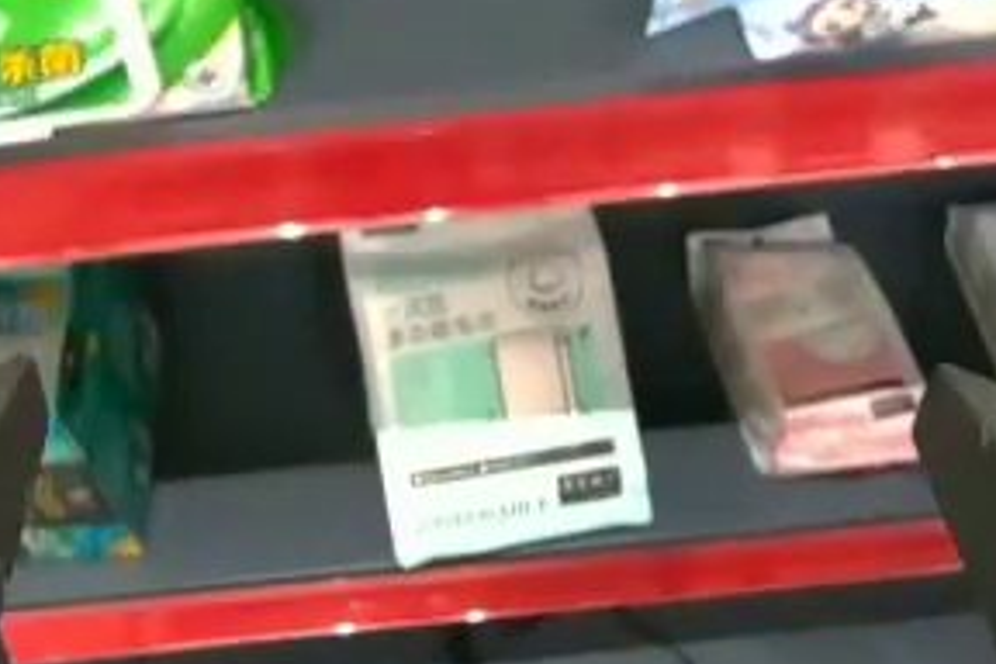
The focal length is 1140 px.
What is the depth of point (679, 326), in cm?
86.3
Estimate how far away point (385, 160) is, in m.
0.437
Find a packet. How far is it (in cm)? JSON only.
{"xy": [499, 402], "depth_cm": 76.5}
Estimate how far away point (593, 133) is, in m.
0.432
